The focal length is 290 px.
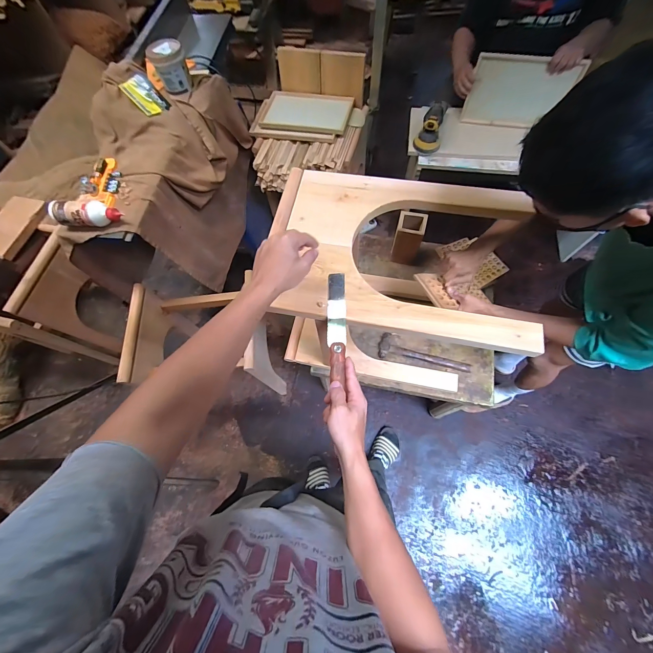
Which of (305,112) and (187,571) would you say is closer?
(187,571)

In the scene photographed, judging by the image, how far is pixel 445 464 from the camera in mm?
1372

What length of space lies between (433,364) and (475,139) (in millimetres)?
1077

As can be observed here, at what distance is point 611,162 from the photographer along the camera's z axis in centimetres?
34.3

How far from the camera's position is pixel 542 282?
70.33 inches

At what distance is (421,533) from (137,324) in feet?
4.770

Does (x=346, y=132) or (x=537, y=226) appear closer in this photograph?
(x=346, y=132)

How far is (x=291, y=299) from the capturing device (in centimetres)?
58.7

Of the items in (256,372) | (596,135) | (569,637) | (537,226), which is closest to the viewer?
(596,135)

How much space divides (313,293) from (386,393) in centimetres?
104.2

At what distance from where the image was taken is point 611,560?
122.4cm

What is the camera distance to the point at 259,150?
56.07 inches

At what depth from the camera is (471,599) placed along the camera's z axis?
118.9 centimetres

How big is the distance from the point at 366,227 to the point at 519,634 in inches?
80.39

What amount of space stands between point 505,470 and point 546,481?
179 mm

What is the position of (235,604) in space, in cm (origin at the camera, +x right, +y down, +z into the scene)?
(-8.3, 25.4, 26.8)

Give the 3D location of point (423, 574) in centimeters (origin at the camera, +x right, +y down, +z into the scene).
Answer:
(40.7, 103.5, 122.4)

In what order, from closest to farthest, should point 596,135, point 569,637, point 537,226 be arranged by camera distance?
point 596,135, point 569,637, point 537,226

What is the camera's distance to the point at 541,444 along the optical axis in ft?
4.583

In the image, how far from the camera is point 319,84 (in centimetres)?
144.3

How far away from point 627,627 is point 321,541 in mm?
1673

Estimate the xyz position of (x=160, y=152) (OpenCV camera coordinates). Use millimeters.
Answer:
(-601, -628, 1060)

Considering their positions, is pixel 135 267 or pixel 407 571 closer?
pixel 407 571
